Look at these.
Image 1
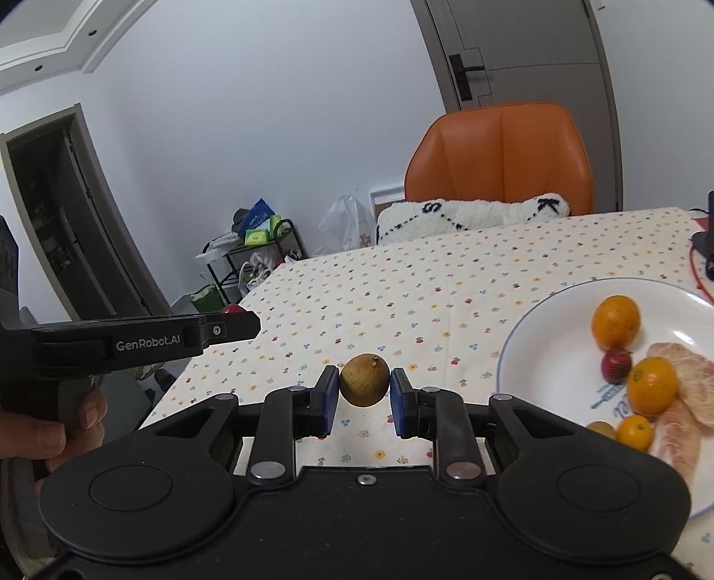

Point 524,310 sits 29.3 centimetres from the camera.
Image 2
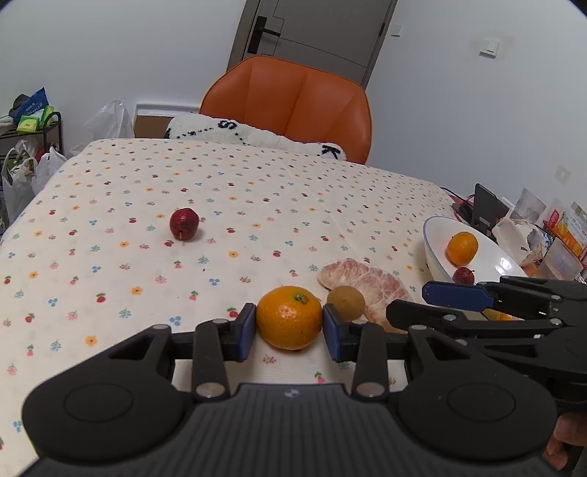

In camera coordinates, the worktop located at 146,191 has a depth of 24.8 centimetres.
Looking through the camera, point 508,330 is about 9.5 centimetres away.
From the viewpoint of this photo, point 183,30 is 104.7 centimetres away.
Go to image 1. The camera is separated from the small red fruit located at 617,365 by 17.7 centimetres.
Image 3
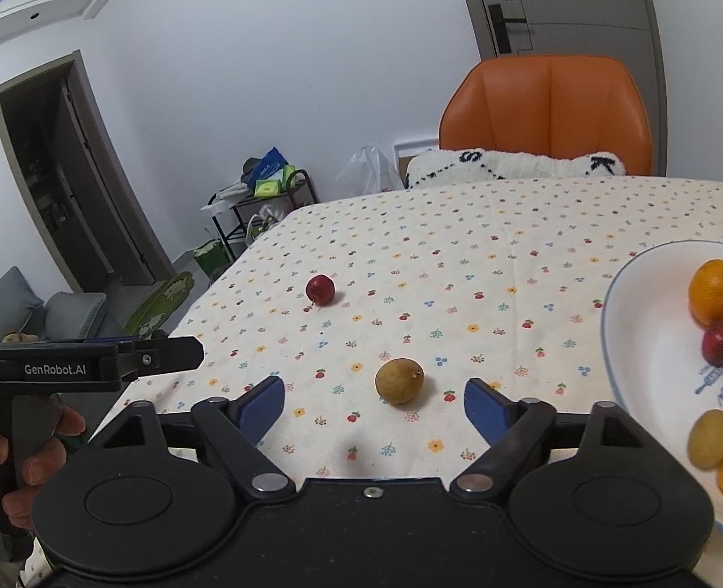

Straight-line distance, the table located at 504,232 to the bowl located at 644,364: 19.1 centimetres.
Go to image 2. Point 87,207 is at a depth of 20.1 centimetres.
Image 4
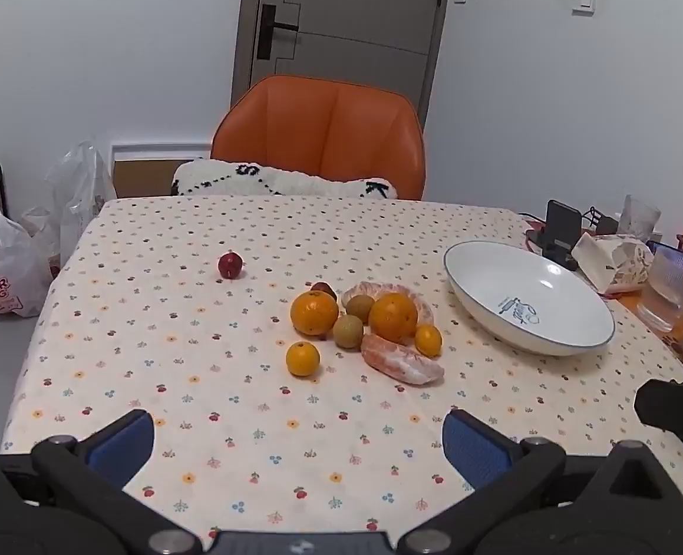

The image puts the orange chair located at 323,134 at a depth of 98.7 centimetres.
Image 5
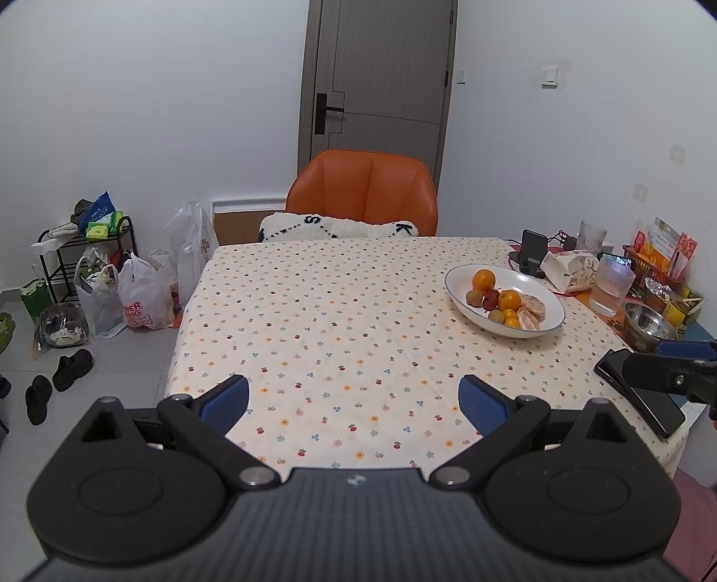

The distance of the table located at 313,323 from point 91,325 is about 161.0 centimetres.
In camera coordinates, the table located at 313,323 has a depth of 45.6 centimetres.
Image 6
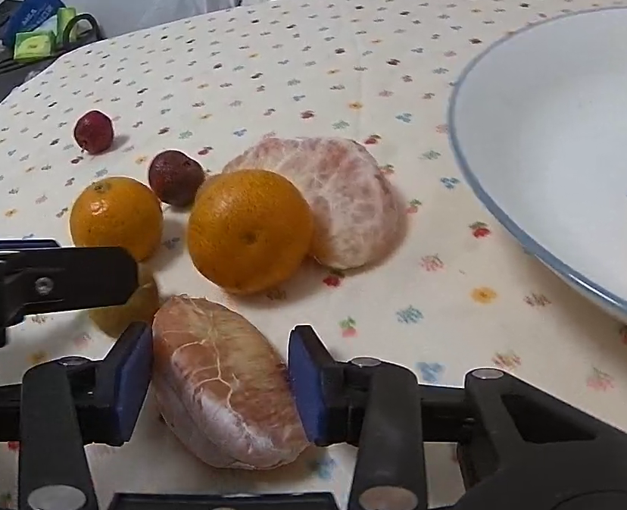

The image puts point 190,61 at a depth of 39.9 centimetres.
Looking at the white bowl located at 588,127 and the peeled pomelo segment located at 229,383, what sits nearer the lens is the peeled pomelo segment.
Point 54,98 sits 41.2 centimetres from the camera.
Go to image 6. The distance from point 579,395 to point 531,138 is 10.9 centimetres.
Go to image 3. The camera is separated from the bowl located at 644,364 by 14.3 centimetres.
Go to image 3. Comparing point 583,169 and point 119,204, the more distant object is point 119,204.
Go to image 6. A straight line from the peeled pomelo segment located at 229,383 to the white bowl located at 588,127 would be 18.7 centimetres long.
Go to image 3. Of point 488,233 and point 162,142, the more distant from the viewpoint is point 162,142.
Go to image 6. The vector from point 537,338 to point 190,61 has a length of 33.3 centimetres.
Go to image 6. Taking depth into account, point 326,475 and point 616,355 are 9.0 centimetres apart.
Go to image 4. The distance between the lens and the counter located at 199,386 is 29.5 centimetres.
